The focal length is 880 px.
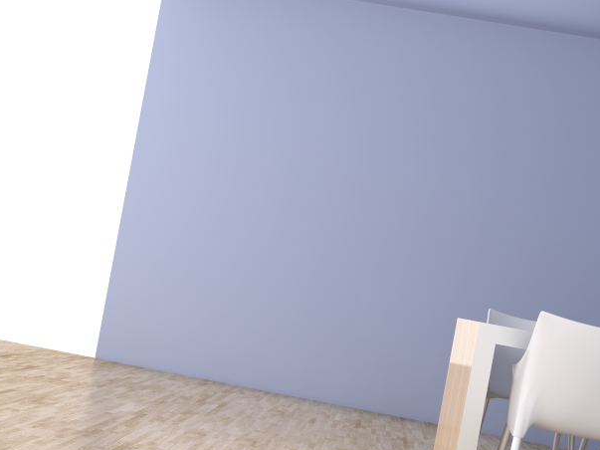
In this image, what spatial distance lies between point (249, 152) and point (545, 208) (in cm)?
202

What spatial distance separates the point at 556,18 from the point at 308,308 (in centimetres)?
245

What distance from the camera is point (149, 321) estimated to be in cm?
600

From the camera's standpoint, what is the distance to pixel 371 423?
17.1ft

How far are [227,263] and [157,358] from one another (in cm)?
80

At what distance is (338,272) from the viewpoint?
5.91 m

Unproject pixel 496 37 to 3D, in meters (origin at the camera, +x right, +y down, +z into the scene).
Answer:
(1.31, -1.25, 5.94)

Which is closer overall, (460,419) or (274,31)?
(460,419)

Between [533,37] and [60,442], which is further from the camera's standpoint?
[533,37]

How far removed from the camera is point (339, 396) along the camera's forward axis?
230 inches

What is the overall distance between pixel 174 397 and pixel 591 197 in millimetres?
3001

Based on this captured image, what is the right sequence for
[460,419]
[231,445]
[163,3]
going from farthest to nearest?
[163,3]
[231,445]
[460,419]

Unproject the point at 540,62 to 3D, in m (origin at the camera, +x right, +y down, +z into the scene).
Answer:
(1.60, -1.08, 5.90)

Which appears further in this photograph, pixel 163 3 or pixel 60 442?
pixel 163 3

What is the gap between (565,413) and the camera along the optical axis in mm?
2856

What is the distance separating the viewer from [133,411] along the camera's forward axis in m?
4.17

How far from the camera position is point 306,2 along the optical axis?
6.09 metres

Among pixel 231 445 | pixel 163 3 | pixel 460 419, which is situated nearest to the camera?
pixel 460 419

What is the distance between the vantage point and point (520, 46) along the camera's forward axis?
19.4 feet

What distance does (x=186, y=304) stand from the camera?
5989mm

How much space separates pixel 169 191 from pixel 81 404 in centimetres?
224

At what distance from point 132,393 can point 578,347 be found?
8.76 ft

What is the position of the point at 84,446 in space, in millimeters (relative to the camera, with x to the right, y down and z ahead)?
(-799, 819, 3240)
